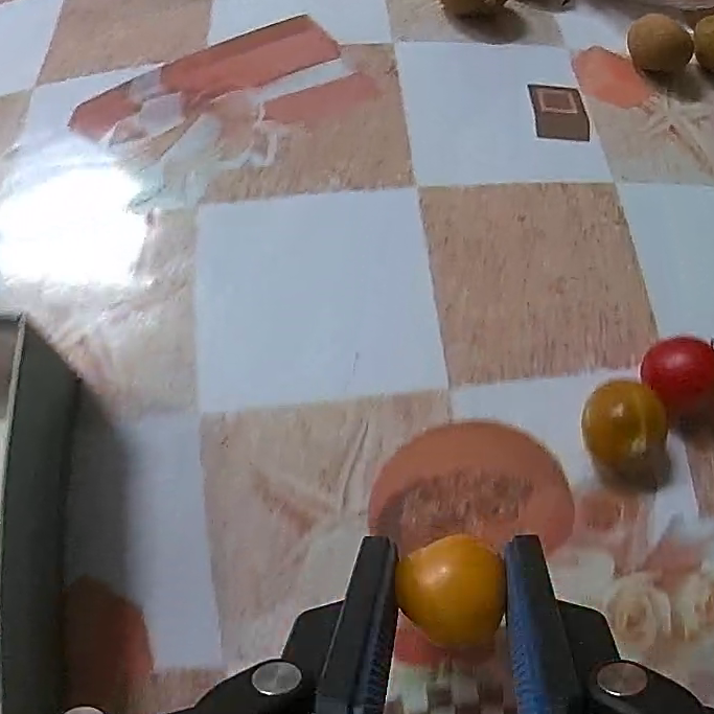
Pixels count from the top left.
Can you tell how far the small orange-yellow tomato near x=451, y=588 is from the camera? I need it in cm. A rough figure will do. Depth: 11 cm.
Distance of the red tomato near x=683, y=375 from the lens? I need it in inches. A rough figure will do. Around 6 in.
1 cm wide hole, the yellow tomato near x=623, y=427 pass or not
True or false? false
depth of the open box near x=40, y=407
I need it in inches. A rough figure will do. Close to 5 in.
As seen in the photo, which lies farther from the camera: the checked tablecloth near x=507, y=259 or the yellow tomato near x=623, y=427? That's the checked tablecloth.
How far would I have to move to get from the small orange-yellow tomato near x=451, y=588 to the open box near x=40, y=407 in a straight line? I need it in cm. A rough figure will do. ~10 cm
